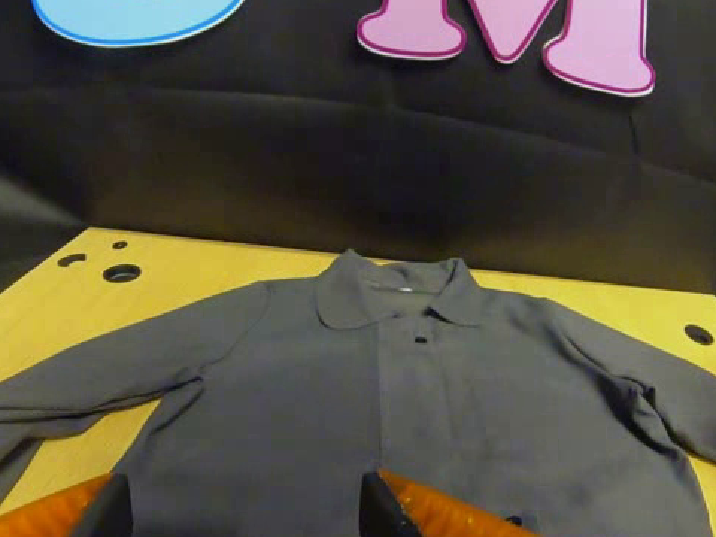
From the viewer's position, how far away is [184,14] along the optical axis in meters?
0.436

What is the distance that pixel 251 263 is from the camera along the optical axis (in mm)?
637

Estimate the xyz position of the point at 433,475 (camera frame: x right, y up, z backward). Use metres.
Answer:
(0.066, -0.177, -0.335)

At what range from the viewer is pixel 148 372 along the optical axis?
1.318ft

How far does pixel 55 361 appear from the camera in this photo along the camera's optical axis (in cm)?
38.9

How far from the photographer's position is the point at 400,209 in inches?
24.51

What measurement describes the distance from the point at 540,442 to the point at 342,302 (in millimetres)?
293

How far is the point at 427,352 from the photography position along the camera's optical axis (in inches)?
19.21

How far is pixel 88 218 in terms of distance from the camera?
0.662 metres

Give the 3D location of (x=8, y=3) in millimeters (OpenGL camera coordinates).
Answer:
(-418, 399, -398)

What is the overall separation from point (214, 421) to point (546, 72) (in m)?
0.526

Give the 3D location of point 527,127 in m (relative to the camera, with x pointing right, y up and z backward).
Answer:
(0.208, 0.185, -0.523)

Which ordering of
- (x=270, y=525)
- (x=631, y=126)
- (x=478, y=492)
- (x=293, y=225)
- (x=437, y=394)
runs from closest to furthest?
(x=270, y=525) → (x=478, y=492) → (x=437, y=394) → (x=631, y=126) → (x=293, y=225)

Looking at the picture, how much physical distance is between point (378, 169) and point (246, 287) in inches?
9.07

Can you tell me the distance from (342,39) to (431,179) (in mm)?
221

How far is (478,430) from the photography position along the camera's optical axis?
383 mm

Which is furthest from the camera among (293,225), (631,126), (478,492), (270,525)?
(293,225)

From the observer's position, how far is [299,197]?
2.034 ft

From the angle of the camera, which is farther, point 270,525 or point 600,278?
point 600,278

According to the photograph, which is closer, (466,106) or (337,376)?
(337,376)

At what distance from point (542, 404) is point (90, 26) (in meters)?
0.677

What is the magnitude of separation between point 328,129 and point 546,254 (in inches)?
14.34

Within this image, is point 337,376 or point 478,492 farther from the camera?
point 337,376
